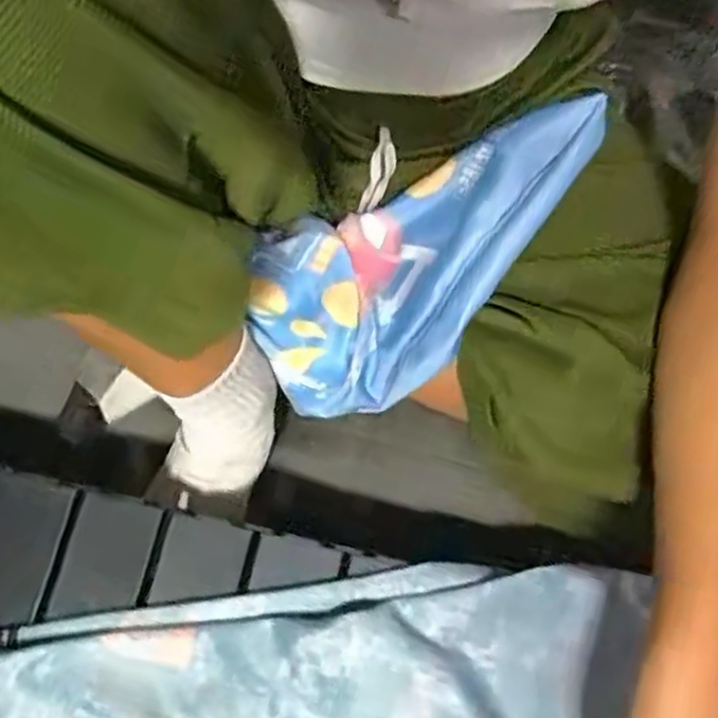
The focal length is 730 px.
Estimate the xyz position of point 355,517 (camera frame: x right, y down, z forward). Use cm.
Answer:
(-0.3, 12.1, 55.9)

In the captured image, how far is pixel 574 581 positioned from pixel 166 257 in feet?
1.019

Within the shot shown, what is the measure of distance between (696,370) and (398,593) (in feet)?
0.707

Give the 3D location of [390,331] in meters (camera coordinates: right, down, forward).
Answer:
(0.021, -0.018, 0.489)

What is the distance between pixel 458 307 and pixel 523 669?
22.0 centimetres

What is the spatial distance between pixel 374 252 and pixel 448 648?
0.267 m

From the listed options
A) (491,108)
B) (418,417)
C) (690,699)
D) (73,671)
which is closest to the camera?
(690,699)

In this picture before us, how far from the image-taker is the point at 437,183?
18.58 inches

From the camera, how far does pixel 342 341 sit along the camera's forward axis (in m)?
0.497

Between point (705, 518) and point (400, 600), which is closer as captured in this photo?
point (705, 518)

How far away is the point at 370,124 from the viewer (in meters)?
0.474

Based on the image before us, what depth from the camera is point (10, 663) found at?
42.7 cm

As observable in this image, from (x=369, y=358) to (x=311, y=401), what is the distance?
0.190 ft

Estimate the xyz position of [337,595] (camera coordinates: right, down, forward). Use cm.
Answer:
(-1.3, 14.3, 44.4)

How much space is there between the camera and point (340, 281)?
51.1cm

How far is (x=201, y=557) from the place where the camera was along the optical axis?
0.563m

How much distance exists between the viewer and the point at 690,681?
0.321 metres

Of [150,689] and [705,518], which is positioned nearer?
[705,518]

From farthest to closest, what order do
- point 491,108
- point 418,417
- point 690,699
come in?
point 418,417, point 491,108, point 690,699

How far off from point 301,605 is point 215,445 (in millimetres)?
127

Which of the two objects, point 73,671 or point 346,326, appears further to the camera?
point 346,326

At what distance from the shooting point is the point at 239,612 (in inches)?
17.26

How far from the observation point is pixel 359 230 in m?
0.521
